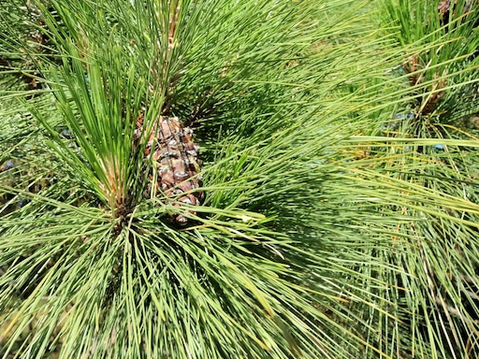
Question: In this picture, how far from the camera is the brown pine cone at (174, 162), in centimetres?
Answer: Roughly 83.6 cm.

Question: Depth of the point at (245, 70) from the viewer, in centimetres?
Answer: 91.2 cm from the camera.

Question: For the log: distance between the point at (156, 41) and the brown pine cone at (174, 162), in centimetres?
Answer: That's roughly 14.1 cm.

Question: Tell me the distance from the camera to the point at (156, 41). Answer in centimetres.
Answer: It's 85.9 cm away.

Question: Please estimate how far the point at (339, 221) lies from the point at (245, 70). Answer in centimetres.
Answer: Straight line: 21.5 cm.

